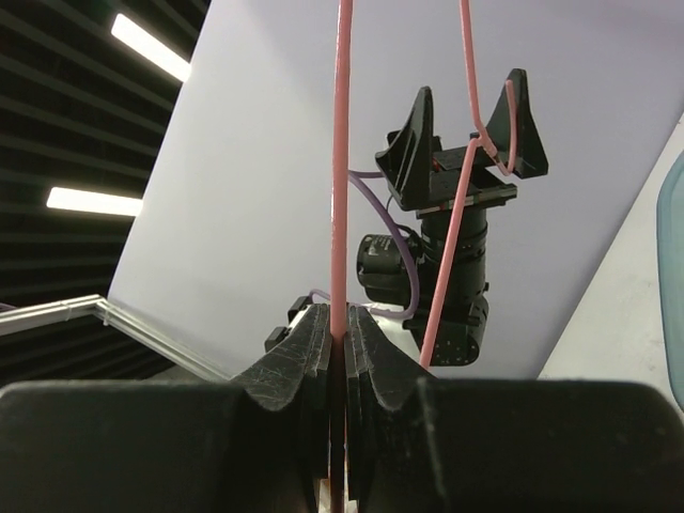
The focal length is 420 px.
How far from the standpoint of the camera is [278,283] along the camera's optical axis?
875mm

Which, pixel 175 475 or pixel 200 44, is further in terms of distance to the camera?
pixel 200 44

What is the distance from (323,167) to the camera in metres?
0.843

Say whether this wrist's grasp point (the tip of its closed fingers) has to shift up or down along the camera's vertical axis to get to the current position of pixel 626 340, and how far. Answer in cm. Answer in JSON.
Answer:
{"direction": "down", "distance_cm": 9.5}

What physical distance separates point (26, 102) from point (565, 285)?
7.172ft

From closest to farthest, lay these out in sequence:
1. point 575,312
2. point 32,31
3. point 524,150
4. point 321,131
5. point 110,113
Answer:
1. point 524,150
2. point 575,312
3. point 321,131
4. point 32,31
5. point 110,113

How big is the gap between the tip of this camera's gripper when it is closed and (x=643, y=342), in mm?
534

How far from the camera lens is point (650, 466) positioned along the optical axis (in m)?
0.029

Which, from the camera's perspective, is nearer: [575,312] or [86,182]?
[575,312]

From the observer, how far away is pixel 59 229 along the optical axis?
7.430ft

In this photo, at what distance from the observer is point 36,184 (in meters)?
1.992

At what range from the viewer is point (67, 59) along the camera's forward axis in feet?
6.123

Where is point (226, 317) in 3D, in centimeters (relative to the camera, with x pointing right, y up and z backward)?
(-24.3, -13.5, -90.1)

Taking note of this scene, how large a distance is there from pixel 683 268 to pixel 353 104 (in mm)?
620

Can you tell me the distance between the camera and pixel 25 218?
2088 mm

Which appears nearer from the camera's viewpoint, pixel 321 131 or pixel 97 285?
pixel 321 131

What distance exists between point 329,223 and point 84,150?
193.8 cm

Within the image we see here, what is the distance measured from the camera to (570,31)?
0.749 metres

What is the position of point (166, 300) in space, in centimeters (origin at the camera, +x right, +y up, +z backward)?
(-38.5, -10.2, -93.1)

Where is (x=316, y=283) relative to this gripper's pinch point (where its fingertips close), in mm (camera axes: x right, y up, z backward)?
(-43, -40, -709)

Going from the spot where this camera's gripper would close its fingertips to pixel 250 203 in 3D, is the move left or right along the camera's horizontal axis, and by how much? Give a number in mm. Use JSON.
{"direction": "left", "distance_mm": 183}

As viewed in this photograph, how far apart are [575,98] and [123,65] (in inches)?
87.95

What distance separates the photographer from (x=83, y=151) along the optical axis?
2.185 metres

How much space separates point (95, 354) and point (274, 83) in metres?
2.766

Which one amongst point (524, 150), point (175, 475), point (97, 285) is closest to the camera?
point (175, 475)

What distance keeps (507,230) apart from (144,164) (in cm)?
245.0

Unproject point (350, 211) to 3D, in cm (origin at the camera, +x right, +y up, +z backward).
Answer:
(2.0, 8.6, -83.0)
